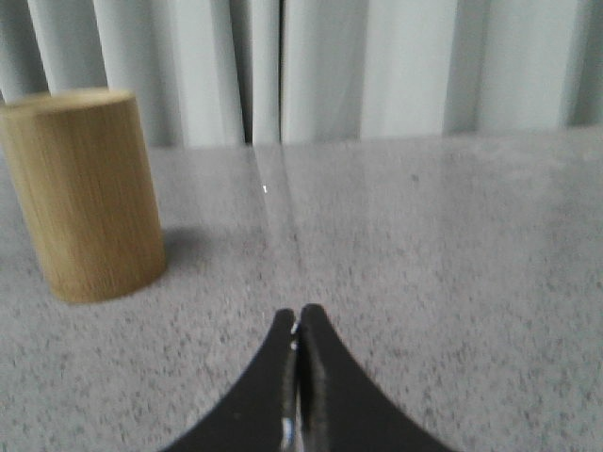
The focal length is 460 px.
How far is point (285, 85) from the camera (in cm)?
65.3
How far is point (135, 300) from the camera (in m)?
0.30
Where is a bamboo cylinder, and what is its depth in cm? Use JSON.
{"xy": [84, 192], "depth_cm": 27.4}
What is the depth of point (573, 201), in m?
0.41
